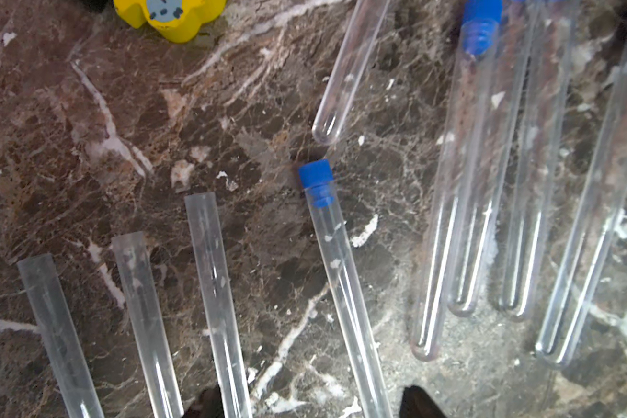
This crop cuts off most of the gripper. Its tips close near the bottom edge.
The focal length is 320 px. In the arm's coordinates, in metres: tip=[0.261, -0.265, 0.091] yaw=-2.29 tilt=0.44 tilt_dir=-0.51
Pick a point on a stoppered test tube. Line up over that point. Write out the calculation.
Stoppered test tube: at (344, 298)
Spot straight below the gripper: (321, 314)
Offset right in the picture ~ 0.012 m
Offset up in the picture ~ 0.009 m
Picture right, in the arm's axes = (cos(yaw), sin(yaw)) = (cos(-2.29), sin(-2.29)) = (-0.659, -0.752)
Picture up, in the arm's axes = (-sin(yaw), cos(yaw)) = (0.752, -0.659)
Move = offset right * picture right + offset up * picture up = 0.012 * (-0.659, -0.752) + 0.009 * (0.752, -0.659) = (-0.001, -0.015) m
Goal = tip + move = (0.261, -0.265) + (-0.001, -0.015) = (0.260, -0.280) m
Distance to move = sqrt((-0.001)**2 + (-0.015)**2) = 0.015 m
Lined up before the move (within 0.02 m)? 0.015 < 0.02, so yes
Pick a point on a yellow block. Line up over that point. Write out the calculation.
Yellow block: at (174, 20)
Spot straight below the gripper: (321, 314)
Offset right in the picture ~ -0.069 m
Offset up in the picture ~ 0.139 m
Picture right, in the arm's axes = (cos(yaw), sin(yaw)) = (cos(-2.29), sin(-2.29)) = (-0.659, -0.752)
Picture up, in the arm's axes = (-sin(yaw), cos(yaw)) = (0.752, -0.659)
Move = offset right * picture right + offset up * picture up = -0.069 * (-0.659, -0.752) + 0.139 * (0.752, -0.659) = (0.150, -0.040) m
Goal = tip + move = (0.261, -0.265) + (0.150, -0.040) = (0.411, -0.305) m
Distance to move = sqrt(0.150**2 + (-0.040)**2) = 0.155 m
Lined up before the move (within 0.02 m)? 0.155 >= 0.02, so no
